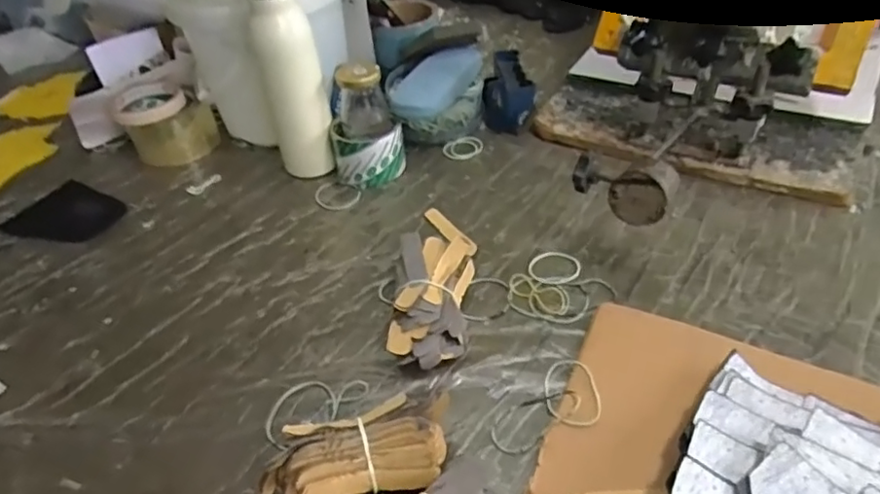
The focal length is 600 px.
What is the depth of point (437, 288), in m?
0.50
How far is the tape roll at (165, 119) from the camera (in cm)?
77.7
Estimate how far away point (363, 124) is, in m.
0.65
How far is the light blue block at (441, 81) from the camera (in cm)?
72.0
